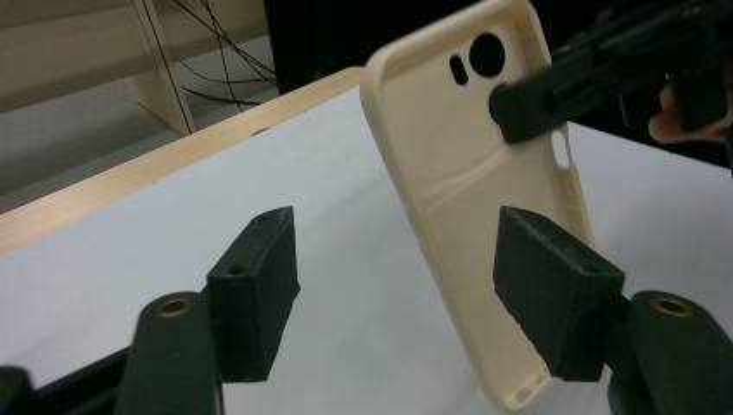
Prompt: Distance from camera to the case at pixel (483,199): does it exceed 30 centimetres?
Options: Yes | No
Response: No

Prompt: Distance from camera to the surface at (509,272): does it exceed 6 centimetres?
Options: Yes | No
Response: Yes

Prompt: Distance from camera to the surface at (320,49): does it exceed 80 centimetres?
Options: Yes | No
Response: Yes

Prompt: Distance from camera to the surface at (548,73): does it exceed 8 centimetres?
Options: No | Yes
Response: Yes

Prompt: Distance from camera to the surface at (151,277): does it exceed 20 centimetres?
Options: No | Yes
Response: Yes

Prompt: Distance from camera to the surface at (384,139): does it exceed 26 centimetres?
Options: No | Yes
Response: No

